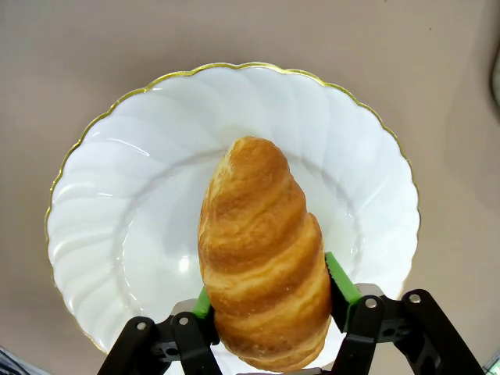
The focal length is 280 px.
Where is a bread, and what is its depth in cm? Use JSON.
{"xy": [266, 280], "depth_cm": 9.7}
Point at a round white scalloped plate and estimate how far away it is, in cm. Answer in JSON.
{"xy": [130, 183], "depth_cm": 13.0}
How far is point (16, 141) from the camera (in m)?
0.119
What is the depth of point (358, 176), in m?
0.145
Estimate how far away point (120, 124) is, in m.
0.117
